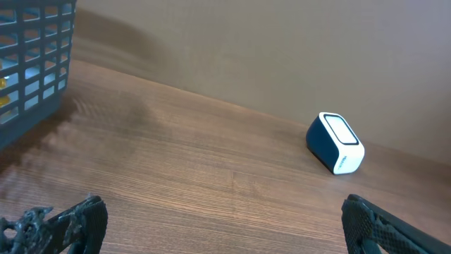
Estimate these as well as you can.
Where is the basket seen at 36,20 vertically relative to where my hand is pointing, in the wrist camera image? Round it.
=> up 7 cm
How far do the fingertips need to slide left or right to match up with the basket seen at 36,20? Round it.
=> left 21 cm
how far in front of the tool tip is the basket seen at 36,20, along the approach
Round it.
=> 21 cm
